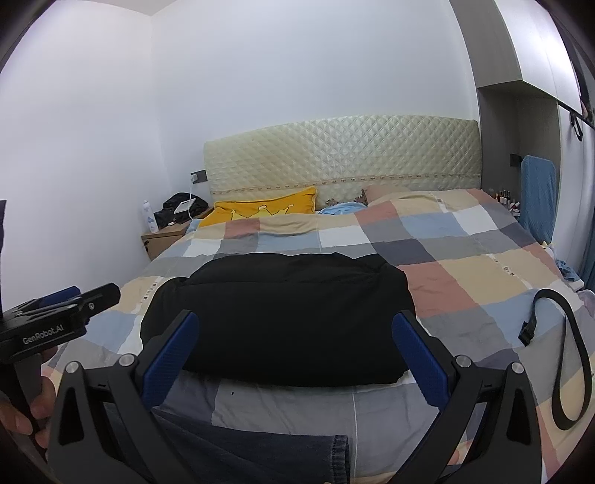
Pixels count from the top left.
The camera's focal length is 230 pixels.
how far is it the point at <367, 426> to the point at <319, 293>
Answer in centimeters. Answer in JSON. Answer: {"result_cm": 24.5}
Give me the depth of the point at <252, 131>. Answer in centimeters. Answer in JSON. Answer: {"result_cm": 123.7}
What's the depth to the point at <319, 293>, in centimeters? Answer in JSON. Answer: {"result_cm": 38.1}
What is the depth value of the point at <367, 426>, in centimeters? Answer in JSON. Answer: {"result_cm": 26.2}
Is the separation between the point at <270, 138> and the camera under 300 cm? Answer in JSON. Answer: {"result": true}
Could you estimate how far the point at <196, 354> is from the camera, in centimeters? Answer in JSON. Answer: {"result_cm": 35.3}
